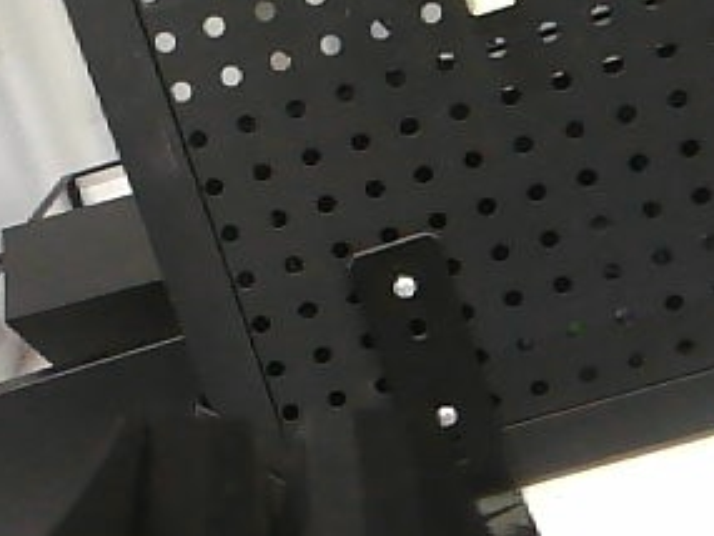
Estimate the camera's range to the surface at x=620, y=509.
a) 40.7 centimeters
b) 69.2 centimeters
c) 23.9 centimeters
a

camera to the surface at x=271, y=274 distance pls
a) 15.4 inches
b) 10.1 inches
a

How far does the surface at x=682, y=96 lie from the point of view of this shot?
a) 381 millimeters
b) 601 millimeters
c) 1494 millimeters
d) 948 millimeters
a

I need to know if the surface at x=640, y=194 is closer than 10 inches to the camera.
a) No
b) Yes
a

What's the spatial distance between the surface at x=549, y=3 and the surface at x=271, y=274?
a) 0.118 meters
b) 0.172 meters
a

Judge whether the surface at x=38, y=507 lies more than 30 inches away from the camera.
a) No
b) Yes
a

